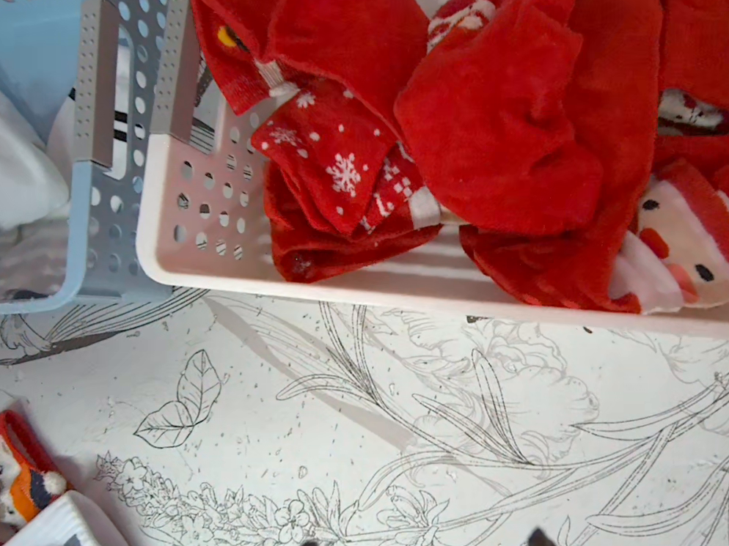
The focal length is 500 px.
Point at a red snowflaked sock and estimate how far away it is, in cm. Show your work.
Pixel: (507, 165)
Endpoints: (395, 109), (568, 89)
Size in pixels = sqrt((568 - 395)**2 + (109 - 89)**2) = 174 px
Real size ~ 7.3 cm
Distance = focal length * real size / size in pixels = 500 * 7.3 / 174 = 21.0 cm
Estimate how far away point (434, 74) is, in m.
0.217
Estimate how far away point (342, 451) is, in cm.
28.3
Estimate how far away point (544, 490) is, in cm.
26.1
